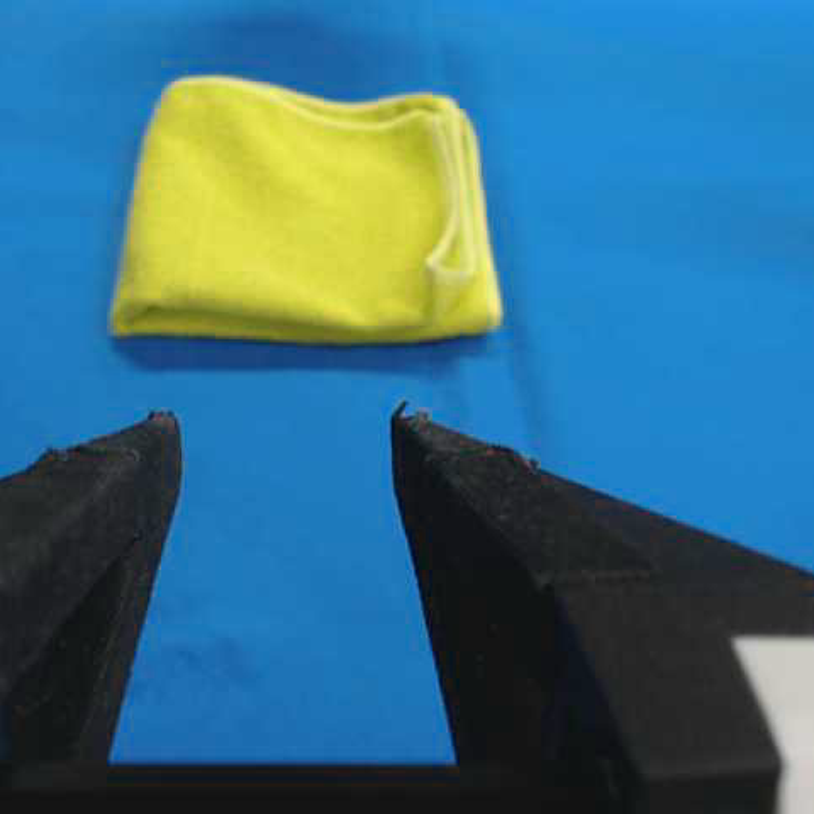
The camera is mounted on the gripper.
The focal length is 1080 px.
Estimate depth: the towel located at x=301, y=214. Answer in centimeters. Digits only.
44.2

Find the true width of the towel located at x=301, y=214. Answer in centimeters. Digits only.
14.5

